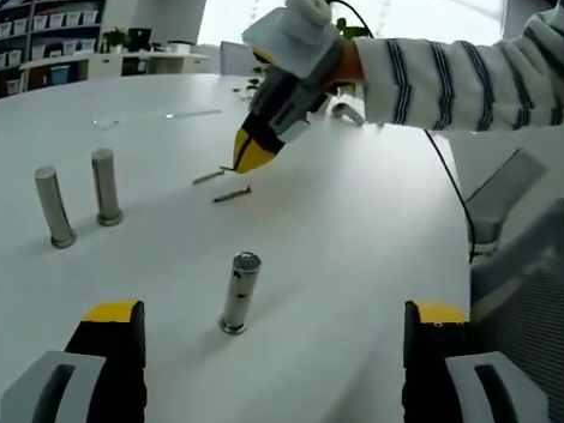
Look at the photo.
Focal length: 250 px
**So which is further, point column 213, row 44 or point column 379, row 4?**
Point column 213, row 44

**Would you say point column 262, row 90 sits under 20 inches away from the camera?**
Yes

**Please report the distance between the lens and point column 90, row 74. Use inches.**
About 70.2 inches

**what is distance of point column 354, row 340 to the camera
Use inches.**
About 6.5 inches

